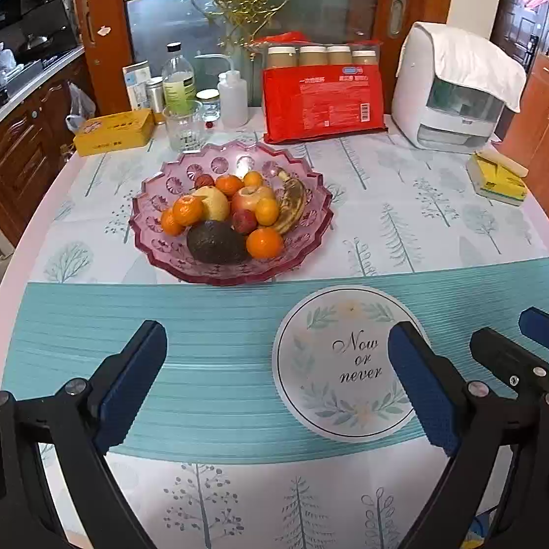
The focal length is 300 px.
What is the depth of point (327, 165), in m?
0.57
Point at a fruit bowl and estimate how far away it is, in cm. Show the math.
Pixel: (167, 252)
Opposite edges: (131, 227), (330, 200)
Apparent span = √((330 - 131)² + (227 - 200)²) = 201 px
True span ≈ 26.8 cm
Depth = focal length · true span / apparent span = 300 · 26.8 / 201 = 40.0 cm
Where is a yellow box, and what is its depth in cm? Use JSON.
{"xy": [123, 130], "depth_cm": 56.8}
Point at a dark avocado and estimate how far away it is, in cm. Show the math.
Pixel: (214, 243)
Opposite edges: (187, 242), (245, 242)
Apparent span = 245 - 187 = 58 px
True span ≈ 7.4 cm
Depth = focal length · true span / apparent span = 300 · 7.4 / 58 = 38.3 cm
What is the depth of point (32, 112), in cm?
108.5
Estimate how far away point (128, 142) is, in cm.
58.8
